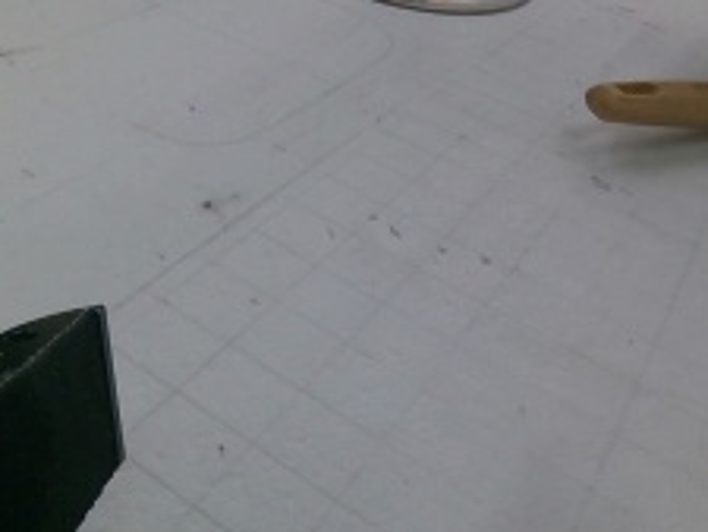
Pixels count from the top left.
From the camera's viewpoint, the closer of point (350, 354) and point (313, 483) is point (313, 483).
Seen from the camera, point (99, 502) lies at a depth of 0.144m.
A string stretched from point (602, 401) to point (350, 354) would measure 0.070m.
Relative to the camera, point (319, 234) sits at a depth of 0.216m.
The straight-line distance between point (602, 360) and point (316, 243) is 0.092m.
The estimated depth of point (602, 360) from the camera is 0.193m.
